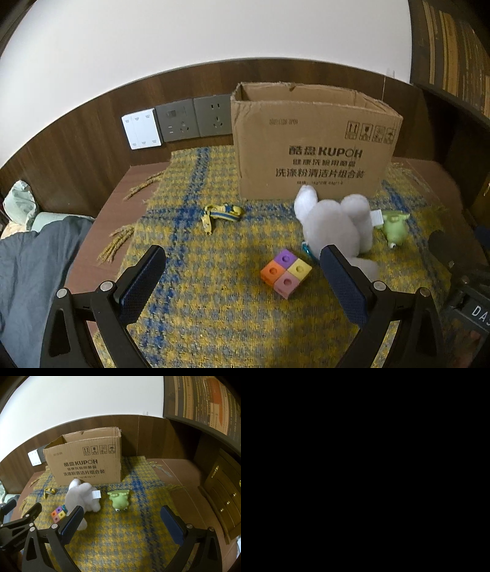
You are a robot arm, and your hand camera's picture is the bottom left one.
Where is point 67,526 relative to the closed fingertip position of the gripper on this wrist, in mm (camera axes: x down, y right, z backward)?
(5, -49, 64)

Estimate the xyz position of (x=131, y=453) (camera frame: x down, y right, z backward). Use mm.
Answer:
(-121, 46, -416)

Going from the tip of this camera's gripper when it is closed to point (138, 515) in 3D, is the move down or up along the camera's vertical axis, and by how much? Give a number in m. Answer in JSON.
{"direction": "down", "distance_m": 0.049}

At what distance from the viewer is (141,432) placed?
13.93 inches

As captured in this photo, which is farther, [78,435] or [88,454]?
[78,435]

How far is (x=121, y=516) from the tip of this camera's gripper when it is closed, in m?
0.095

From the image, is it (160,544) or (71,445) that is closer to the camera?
(160,544)

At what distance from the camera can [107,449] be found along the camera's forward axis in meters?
0.216

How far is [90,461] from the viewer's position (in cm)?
23.3

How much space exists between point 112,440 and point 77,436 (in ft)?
0.668

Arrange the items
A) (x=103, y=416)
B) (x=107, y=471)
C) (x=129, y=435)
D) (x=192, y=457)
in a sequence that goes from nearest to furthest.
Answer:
(x=107, y=471) → (x=103, y=416) → (x=129, y=435) → (x=192, y=457)

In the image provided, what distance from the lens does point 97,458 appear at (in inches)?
9.09

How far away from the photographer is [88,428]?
317 millimetres

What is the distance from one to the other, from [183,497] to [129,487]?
19.0cm

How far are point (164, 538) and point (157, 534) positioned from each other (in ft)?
0.062

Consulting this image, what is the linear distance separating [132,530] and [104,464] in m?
0.178

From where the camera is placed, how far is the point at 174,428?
341 mm

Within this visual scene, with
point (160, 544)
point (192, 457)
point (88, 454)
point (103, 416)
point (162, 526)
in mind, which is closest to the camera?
point (160, 544)

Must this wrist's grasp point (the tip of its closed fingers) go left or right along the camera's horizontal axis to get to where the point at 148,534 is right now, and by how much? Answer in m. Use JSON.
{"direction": "right", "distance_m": 0.058}

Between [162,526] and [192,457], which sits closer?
[162,526]

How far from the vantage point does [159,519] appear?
0.644 ft

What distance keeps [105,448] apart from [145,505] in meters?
0.176

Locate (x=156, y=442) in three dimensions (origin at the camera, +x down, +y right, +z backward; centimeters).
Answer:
(-17.4, 16.2, -39.0)

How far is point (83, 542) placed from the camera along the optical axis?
6.14 inches

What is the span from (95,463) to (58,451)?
0.113 metres

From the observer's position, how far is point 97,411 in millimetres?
305

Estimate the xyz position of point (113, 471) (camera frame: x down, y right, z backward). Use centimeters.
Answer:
(-2.4, -2.4, -26.2)
